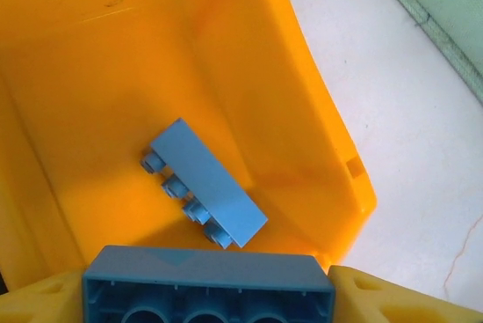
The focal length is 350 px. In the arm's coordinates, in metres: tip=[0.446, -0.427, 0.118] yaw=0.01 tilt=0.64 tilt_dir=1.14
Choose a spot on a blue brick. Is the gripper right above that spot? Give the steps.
Blue brick: at (168, 310)
Going straight down, the gripper lands at: (208, 289)
Gap right in the image ~ -0.012 m
Gap up in the image ~ -0.003 m
Image right, in the arm's axes = (cos(yaw), sin(yaw)) = (cos(0.01), sin(0.01)) = (1.000, 0.010)
Image up, in the arm's axes = (-sin(yaw), cos(yaw)) = (-0.010, 1.000)
Move = gap right * image right + gap up * image up = -0.012 * (1.000, 0.010) + (-0.003) * (-0.010, 1.000) = (-0.012, -0.003) m
Target = tip + move = (0.446, -0.427) + (-0.012, -0.003) = (0.434, -0.430) m
Distance to move = sqrt((-0.012)**2 + (-0.003)**2) = 0.012 m
Lined up (within 0.02 m)? 0.012 < 0.02, so yes
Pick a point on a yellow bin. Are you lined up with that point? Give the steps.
Yellow bin: at (62, 55)
Going straight down, the gripper lands at: (208, 289)
Gap right in the image ~ -0.049 m
Gap up in the image ~ 0.096 m
Image right, in the arm's axes = (cos(yaw), sin(yaw)) = (cos(0.01), sin(0.01)) = (1.000, 0.010)
Image up, in the arm's axes = (-sin(yaw), cos(yaw)) = (-0.010, 1.000)
Move = gap right * image right + gap up * image up = -0.049 * (1.000, 0.010) + 0.096 * (-0.010, 1.000) = (-0.050, 0.096) m
Target = tip + move = (0.446, -0.427) + (-0.050, 0.096) = (0.396, -0.331) m
Distance to move = sqrt((-0.050)**2 + 0.096**2) = 0.108 m
Lined up (within 0.02 m)? 0.108 >= 0.02, so no
